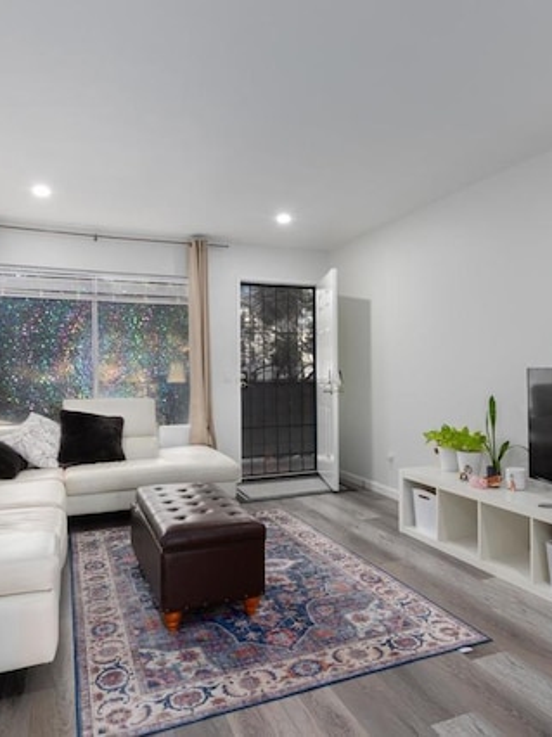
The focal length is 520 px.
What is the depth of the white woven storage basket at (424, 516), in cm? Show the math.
Opposite edges: (423, 488), (427, 535)
Physical size ≈ 32.5 cm
Size in the image = √((427 − 423)² + (535 − 488)²) = 47 px
Depth = focal length × physical size / size in the image = 520 × 32.5 / 47 = 359.6 cm
